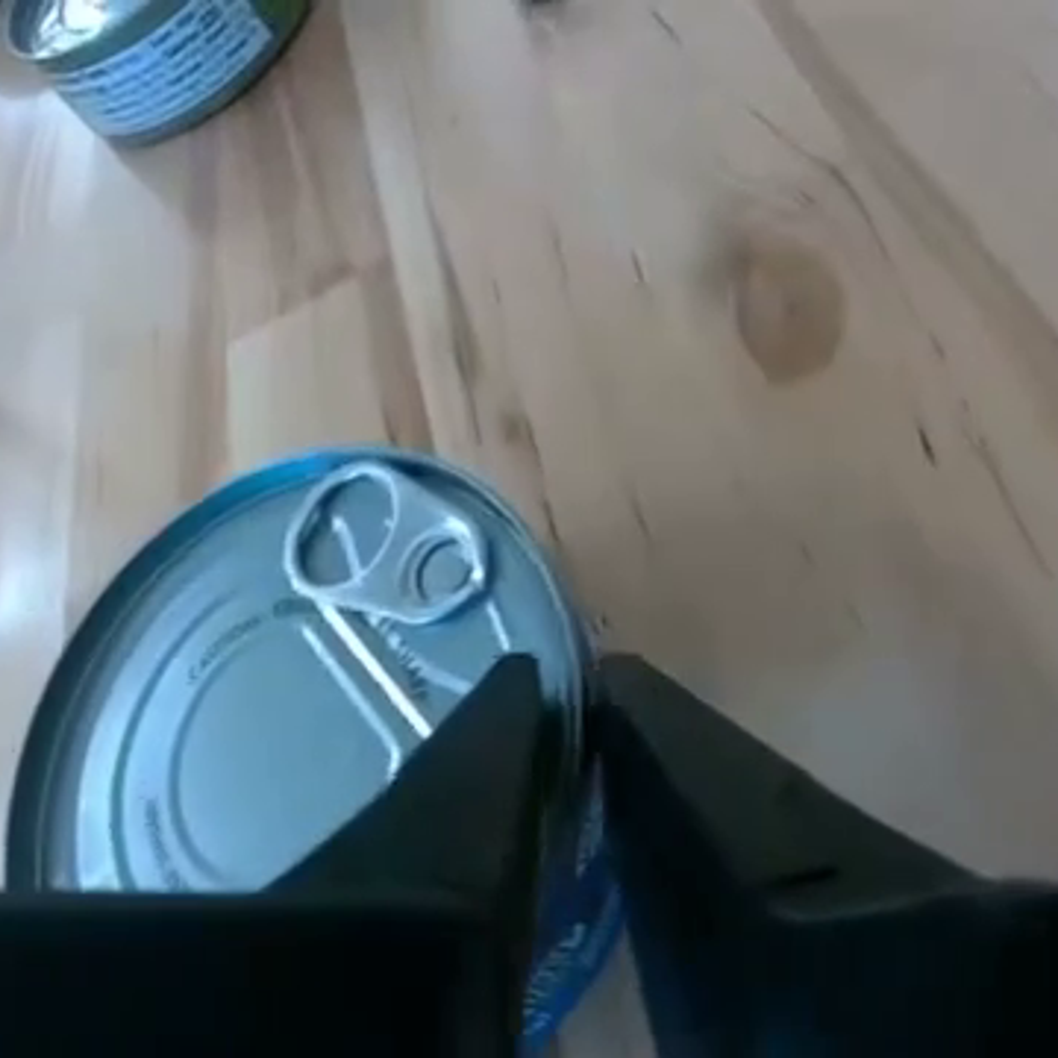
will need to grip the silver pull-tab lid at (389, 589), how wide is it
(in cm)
1.9 cm.
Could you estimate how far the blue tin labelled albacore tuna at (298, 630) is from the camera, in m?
0.130 m.
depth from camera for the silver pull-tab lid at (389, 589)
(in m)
0.126 m.
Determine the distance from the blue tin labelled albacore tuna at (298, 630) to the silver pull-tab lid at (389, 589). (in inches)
0.6 in.
